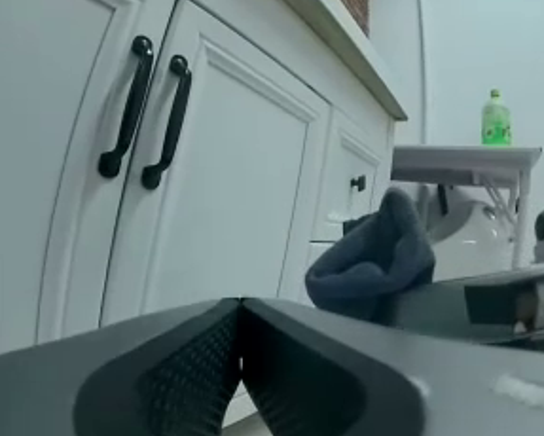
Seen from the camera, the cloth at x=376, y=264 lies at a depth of 17.1 cm.
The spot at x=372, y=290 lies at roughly 15.7 cm from the camera.
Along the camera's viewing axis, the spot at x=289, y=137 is 36.5 cm out.
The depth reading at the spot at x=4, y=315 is 15.3 cm.
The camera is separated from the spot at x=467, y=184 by 110.0 cm.
